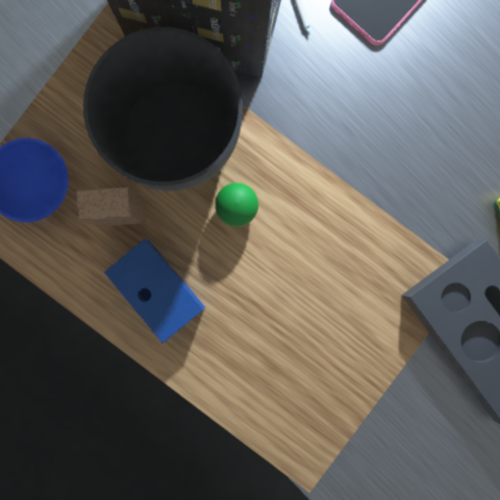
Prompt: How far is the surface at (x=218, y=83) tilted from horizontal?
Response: 81 deg

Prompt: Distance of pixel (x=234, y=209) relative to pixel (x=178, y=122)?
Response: 115 mm

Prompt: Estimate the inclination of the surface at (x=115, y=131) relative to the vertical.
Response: 13 deg

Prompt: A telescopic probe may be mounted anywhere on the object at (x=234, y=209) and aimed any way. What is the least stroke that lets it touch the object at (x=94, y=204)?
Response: 71 mm

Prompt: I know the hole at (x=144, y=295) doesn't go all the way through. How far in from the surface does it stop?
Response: 20 mm

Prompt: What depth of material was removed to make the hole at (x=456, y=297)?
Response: 5 mm

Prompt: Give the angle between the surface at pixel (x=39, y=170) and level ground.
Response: 0 deg

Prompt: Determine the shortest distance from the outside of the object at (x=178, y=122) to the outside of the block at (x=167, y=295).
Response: 49 mm

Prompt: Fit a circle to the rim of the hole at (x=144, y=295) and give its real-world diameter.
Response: 13 mm

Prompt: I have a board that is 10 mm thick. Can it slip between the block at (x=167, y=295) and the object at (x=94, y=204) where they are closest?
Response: Yes

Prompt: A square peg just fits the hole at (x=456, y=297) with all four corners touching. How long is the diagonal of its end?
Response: 29 mm

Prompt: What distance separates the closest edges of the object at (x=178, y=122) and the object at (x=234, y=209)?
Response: 15 mm

